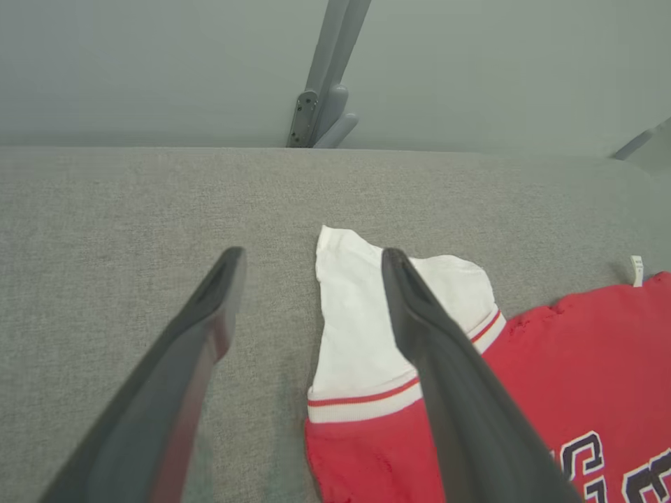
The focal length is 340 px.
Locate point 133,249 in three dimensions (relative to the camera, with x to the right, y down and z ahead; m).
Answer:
(-0.138, -0.001, 0.220)

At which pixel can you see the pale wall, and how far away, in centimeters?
[64, 70], 42.1 centimeters

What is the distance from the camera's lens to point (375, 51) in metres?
0.560

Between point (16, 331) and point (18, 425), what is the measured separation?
0.052 meters

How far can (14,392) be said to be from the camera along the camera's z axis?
0.533ft

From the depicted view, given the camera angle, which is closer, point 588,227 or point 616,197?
point 588,227

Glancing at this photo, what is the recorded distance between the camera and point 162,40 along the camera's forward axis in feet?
1.410

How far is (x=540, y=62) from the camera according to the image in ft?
2.214

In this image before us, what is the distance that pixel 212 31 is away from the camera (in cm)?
44.2

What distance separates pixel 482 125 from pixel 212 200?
28.86 inches

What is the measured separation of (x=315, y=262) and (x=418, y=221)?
113 mm

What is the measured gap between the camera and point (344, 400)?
0.664ft

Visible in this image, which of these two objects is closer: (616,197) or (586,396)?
(586,396)

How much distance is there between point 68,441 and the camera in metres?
0.162

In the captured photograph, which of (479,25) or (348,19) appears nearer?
(348,19)

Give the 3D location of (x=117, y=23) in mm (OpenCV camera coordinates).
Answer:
(-279, -294, 395)

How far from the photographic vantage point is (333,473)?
191mm

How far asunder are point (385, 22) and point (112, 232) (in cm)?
50.9
